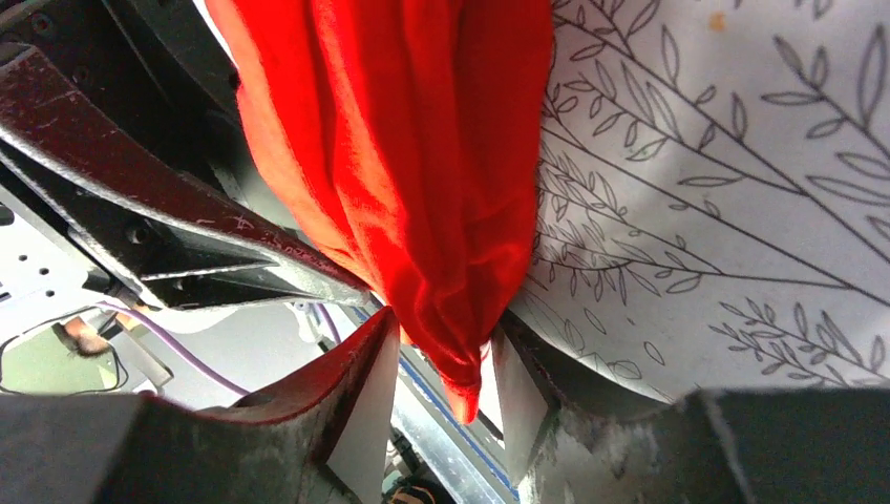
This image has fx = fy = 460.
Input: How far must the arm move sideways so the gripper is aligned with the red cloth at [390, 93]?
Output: 9 mm to the left
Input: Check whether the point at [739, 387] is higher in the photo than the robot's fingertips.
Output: no
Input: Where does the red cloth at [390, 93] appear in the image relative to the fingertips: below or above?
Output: above
